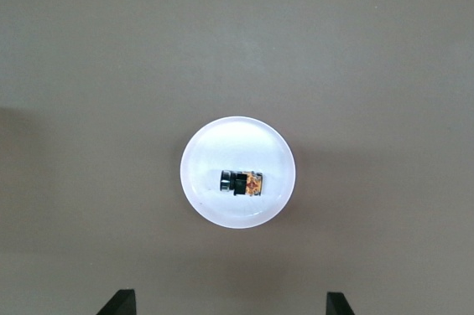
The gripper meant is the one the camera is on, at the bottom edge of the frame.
To be in line with the small white plate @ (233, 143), the fingertips should slide 0.8 in to the left.
To be level with the small white plate, the gripper must still advance 14.7 in.
